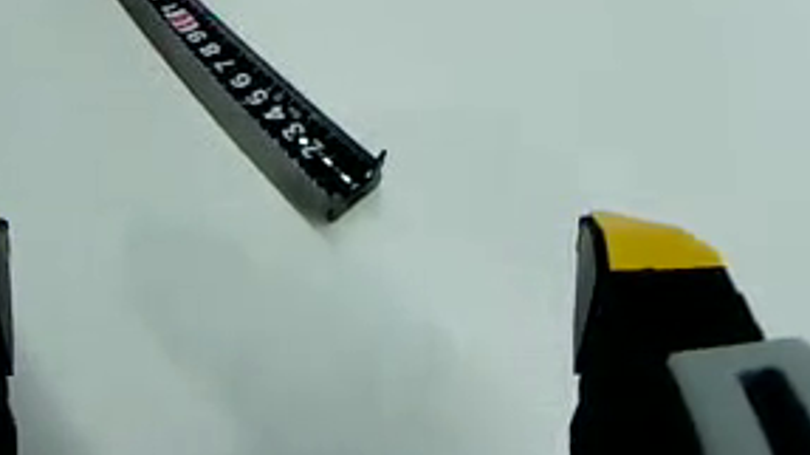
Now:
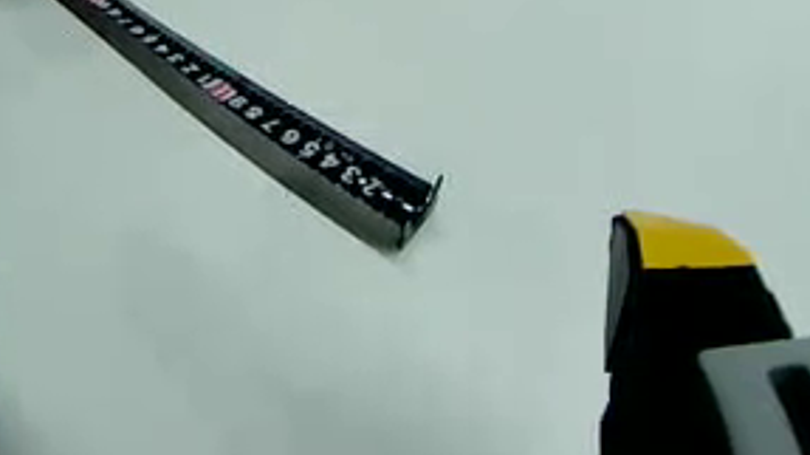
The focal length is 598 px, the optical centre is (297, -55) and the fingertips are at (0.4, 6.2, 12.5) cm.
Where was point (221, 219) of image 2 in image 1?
[155, 156]
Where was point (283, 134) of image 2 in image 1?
[234, 76]
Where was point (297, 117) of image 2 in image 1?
[252, 61]
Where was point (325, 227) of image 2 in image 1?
[261, 184]
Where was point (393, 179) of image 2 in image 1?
[336, 145]
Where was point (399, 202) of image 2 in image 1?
[337, 171]
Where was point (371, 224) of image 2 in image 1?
[303, 189]
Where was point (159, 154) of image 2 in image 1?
[112, 82]
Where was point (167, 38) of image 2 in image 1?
out of view
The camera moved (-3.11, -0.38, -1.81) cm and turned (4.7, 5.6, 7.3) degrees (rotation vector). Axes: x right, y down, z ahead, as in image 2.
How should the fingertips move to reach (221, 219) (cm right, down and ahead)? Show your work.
Same point in image 1: (155, 156)
Lens distortion: noticeable, but triangulation still works here
With the camera's turn undone = (155, 156) rotated by (-4.7, -5.6, -7.3) degrees = (119, 241)
Parallax in x = 119 - 221 = -102 px
Pixels from centre = 119 - 297 = -178 px
Depth = (focal length * move right - pixels from centre * move ahead) / parallax = (598 * (-3.11) - (-178) * (-1.81)) / (-102) = (-1859.78 - 322.18) / (-102) = -2181.96 / (-102) = 21.4 cm
Right of the camera: about -3.0 cm
Down from the camera: about 10.6 cm
From the fingertips = (right, down, depth) - fingertips = (-3.0, 10.6, 21.4) - (0.4, 6.2, 12.5) = (-3.4, 4.4, 8.9) cm
Between the fingers? no
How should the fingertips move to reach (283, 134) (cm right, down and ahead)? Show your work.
Same point in image 1: (234, 76)
Lens distortion: small
With the camera's turn undone = (234, 76) rotated by (-4.7, -5.6, -7.3) degrees = (193, 142)
Parallax in x = 193 - 283 = -90 px
Pixels from centre = 193 - 297 = -104 px
Depth = (focal length * move right - pixels from centre * move ahead) / parallax = (598 * (-3.11) - (-104) * (-1.81)) / (-90) = (-1859.78 - 188.24) / (-90) = -2048.02 / (-90) = 22.8 cm
Right of the camera: about -0.6 cm
Down from the camera: about 7.4 cm
From the fingertips = (right, down, depth) - fingertips = (-0.6, 7.4, 22.8) - (0.4, 6.2, 12.5) = (-1.0, 1.2, 10.3) cm
Between the fingers? no
